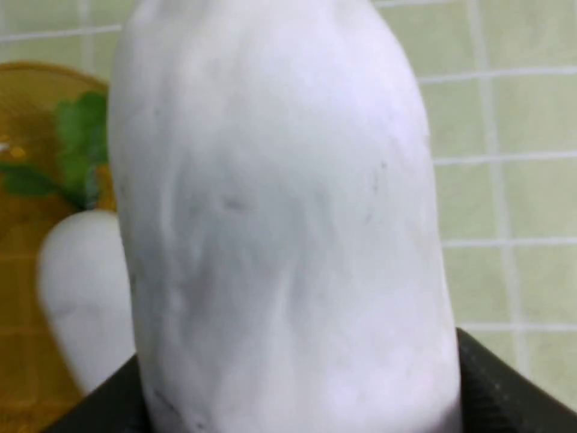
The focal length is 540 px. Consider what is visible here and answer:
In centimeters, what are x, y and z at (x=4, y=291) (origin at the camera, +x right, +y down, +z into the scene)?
(-14.2, 3.8, 27.3)

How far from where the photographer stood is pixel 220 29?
0.279 ft

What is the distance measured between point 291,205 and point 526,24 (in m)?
0.22

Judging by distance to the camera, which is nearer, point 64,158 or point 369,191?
point 369,191

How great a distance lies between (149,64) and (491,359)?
7.8 cm

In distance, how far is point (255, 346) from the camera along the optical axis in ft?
0.27

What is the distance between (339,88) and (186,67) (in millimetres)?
24

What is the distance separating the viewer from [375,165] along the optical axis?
0.276 feet

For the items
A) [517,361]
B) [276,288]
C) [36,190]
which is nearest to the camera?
[276,288]

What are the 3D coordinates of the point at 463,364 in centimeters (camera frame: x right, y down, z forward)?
(3.1, 2.6, 9.6)

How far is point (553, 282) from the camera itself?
242 millimetres

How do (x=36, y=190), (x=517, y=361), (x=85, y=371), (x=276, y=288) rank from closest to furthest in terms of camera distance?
1. (x=276, y=288)
2. (x=85, y=371)
3. (x=517, y=361)
4. (x=36, y=190)

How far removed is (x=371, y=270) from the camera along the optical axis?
85 mm

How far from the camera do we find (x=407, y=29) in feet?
0.84

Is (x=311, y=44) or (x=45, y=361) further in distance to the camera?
(x=45, y=361)

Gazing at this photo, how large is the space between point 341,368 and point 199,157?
39 mm

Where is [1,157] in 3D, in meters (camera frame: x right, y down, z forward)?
(-0.133, -0.027, 0.256)

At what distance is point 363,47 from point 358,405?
5.6 cm

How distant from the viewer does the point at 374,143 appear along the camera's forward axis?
8.4 cm

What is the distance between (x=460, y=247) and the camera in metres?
0.25

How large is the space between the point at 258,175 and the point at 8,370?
0.25m

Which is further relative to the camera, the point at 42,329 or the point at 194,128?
the point at 42,329

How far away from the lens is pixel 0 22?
0.28m
